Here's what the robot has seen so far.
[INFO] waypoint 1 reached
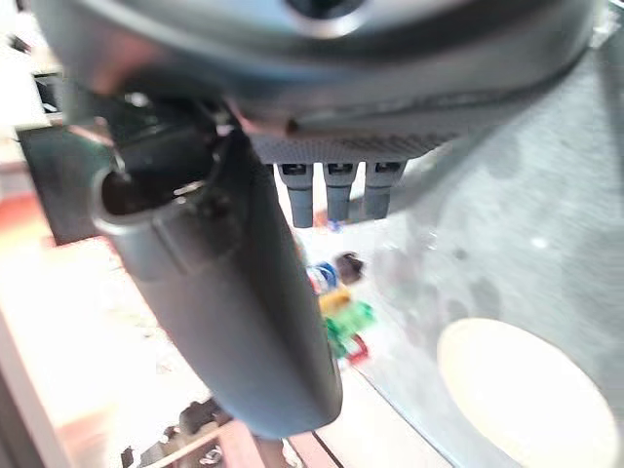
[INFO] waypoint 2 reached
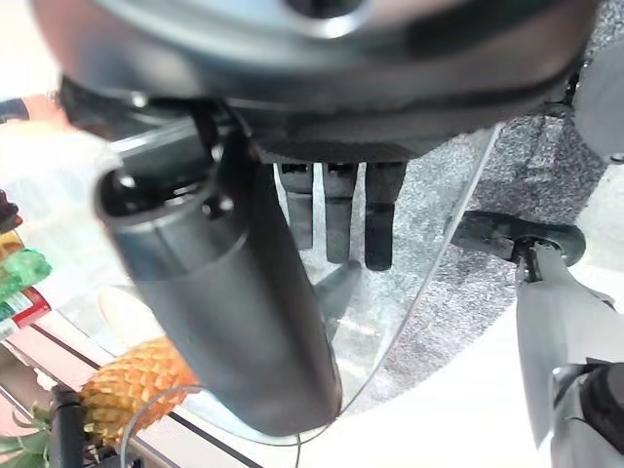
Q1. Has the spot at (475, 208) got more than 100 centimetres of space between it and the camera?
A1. no

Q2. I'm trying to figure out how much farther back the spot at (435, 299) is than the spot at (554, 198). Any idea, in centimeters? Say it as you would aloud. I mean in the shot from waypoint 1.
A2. sixteen centimetres

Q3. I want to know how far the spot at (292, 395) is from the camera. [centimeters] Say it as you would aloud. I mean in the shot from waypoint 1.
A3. eight centimetres

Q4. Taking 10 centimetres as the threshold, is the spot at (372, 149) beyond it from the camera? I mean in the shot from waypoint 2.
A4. no

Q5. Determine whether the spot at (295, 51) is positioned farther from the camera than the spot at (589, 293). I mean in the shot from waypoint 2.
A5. no

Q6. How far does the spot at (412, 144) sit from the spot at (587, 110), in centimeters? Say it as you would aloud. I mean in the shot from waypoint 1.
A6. twenty-four centimetres

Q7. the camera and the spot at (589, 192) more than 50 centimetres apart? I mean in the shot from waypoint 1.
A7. no

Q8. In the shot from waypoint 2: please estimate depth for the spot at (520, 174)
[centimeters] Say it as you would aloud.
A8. forty-seven centimetres

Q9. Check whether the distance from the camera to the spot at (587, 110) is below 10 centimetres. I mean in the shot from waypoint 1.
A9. no

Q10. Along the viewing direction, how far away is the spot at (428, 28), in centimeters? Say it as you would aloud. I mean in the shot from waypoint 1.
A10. four centimetres

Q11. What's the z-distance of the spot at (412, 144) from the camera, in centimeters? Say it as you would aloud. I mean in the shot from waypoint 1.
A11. seven centimetres

